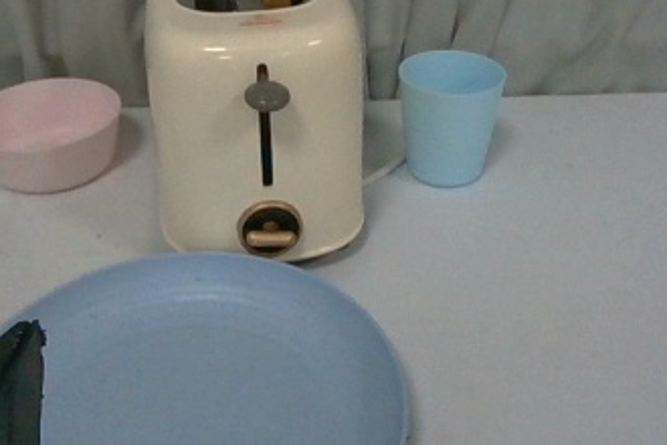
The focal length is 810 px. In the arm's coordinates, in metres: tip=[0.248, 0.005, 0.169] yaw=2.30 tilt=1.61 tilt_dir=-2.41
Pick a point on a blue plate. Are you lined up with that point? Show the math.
Blue plate: at (205, 427)
Spot straight below the gripper: below the picture
Error right in the picture ≈ -0.050 m
Error up in the picture ≈ 0.215 m
Picture right, in the arm's axes = (cos(yaw), sin(yaw)) = (cos(2.30), sin(2.30)) = (-0.666, 0.746)
Picture up, in the arm's axes = (-sin(yaw), cos(yaw)) = (-0.746, -0.666)
Move = error right × picture right + error up × picture up = -0.050 × (-0.666, 0.746) + 0.215 × (-0.746, -0.666) = (-0.127, -0.180) m
New position = tip + move = (0.248, 0.005) + (-0.127, -0.180) = (0.121, -0.175) m
Distance to move = √((-0.127)² + (-0.180)²) = 0.220 m
Lined up (within 0.02 m)? 0.220 ≥ 0.02, so no
